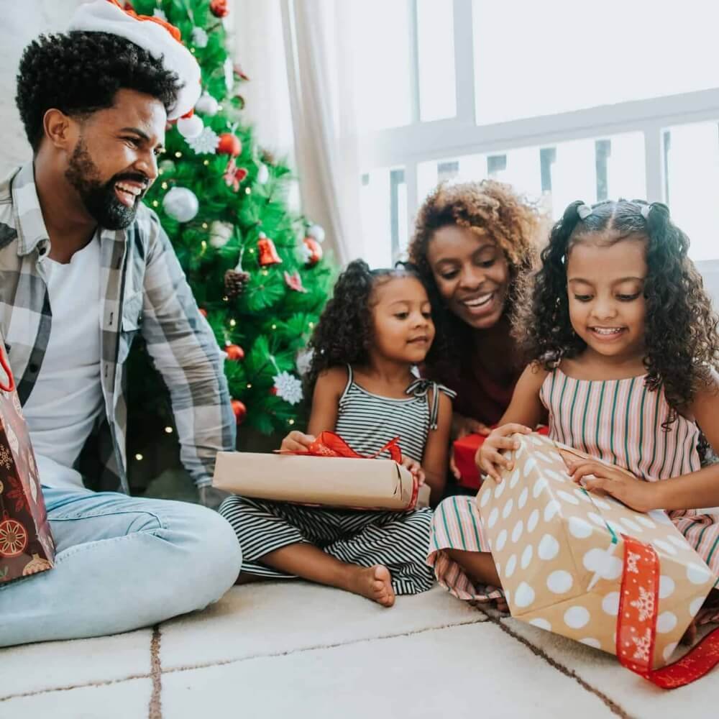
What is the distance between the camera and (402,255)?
2092 millimetres

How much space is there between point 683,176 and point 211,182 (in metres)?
1.54

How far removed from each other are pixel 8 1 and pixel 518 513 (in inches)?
74.4

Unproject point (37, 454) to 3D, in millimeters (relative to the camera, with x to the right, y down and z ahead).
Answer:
(-626, 185, 1406)

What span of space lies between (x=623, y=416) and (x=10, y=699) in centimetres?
106

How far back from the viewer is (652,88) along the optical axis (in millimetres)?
2385

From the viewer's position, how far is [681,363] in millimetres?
1248

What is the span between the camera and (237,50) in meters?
2.65

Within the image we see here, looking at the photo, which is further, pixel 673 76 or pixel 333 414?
pixel 673 76

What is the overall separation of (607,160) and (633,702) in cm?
200

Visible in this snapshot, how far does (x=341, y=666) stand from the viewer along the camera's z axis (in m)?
1.00

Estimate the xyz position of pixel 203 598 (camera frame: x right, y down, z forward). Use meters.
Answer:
(-0.26, 0.40, 1.21)

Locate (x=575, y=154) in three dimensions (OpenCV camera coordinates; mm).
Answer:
(749, -709, 2514)

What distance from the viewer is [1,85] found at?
1933mm

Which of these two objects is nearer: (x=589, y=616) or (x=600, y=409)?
(x=589, y=616)

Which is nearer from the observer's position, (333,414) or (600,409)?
(600,409)

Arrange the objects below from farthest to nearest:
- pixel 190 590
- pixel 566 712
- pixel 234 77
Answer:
pixel 234 77, pixel 190 590, pixel 566 712

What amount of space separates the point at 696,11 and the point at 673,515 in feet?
5.97

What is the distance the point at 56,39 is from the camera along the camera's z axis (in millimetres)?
1439

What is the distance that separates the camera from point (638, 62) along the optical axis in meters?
2.40

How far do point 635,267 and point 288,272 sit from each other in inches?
38.2

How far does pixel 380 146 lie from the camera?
2.69 metres

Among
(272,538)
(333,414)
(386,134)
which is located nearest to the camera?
(272,538)
